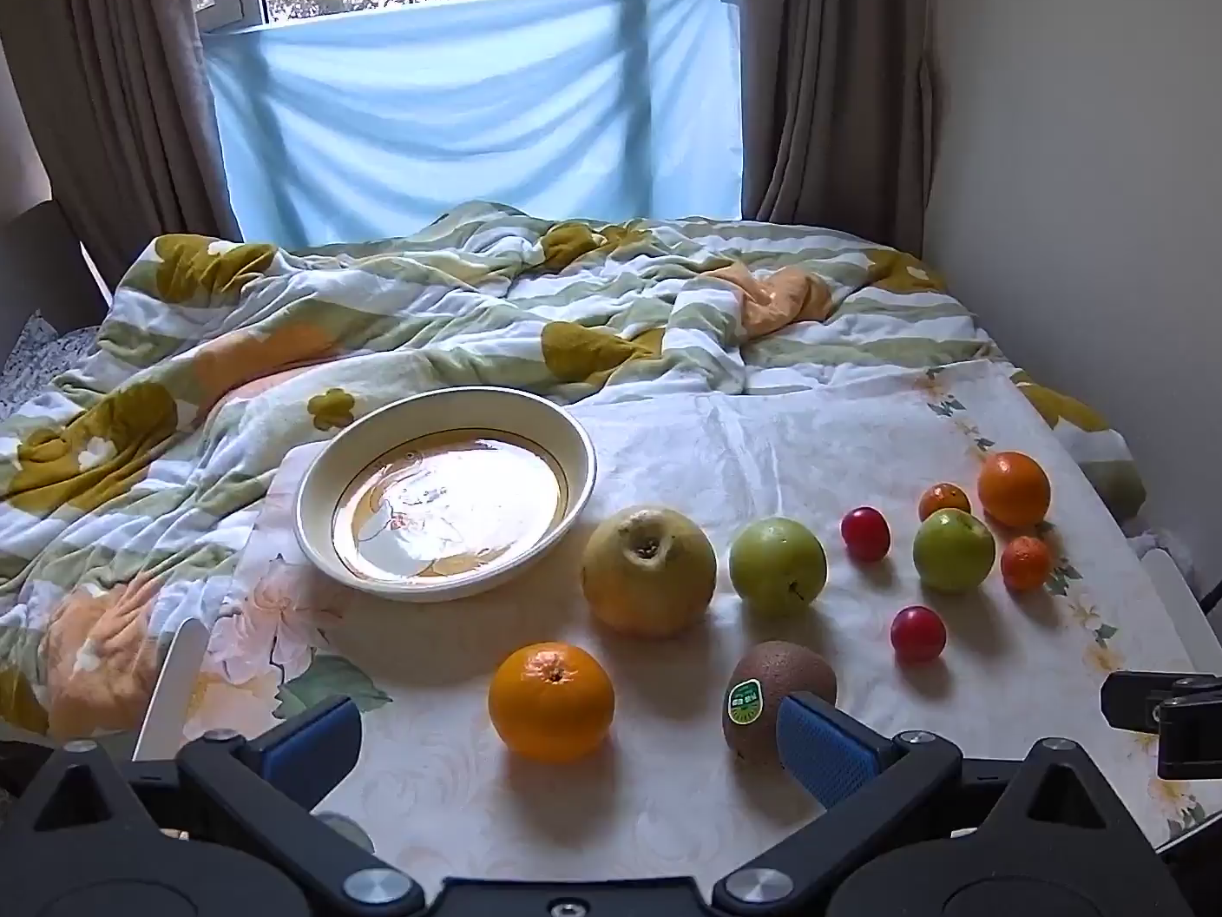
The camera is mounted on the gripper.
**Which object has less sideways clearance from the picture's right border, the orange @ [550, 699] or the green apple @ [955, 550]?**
The green apple.

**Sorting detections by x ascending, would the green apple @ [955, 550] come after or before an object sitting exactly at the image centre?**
After.

